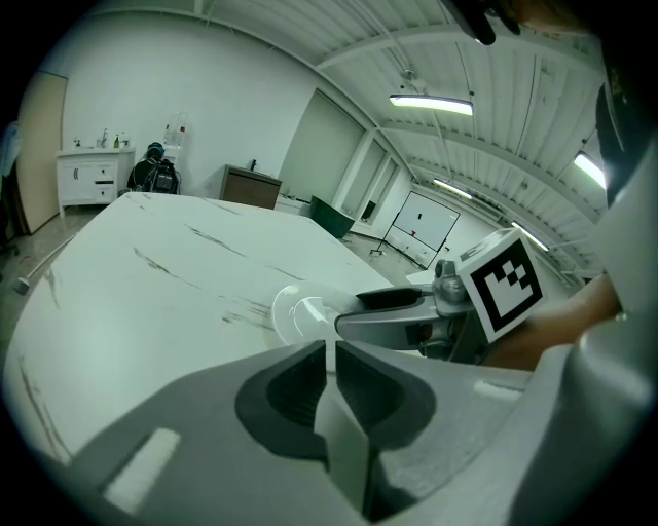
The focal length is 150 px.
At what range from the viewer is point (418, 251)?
4221 mm

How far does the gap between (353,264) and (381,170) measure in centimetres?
436.3

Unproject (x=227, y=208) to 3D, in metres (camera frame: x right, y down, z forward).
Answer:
(-0.314, -0.169, 0.409)

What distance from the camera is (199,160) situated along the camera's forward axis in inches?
62.19

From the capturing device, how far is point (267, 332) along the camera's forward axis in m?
0.163

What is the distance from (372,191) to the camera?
3997 mm

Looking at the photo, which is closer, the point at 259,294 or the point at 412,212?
the point at 259,294

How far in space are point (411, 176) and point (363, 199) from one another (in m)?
2.056

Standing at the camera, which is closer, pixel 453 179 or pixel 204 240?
pixel 204 240

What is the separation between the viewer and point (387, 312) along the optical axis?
131mm

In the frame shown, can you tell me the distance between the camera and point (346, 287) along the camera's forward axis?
0.327m

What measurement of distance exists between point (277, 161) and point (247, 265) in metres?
2.828

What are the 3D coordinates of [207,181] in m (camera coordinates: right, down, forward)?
(-1.857, -1.238, 1.808)

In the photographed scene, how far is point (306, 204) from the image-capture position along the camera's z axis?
3.206m

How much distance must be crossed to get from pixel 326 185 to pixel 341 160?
0.677 m

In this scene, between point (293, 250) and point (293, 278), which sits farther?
point (293, 250)

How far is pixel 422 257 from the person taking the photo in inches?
164.25

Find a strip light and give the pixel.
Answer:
(430, 103)
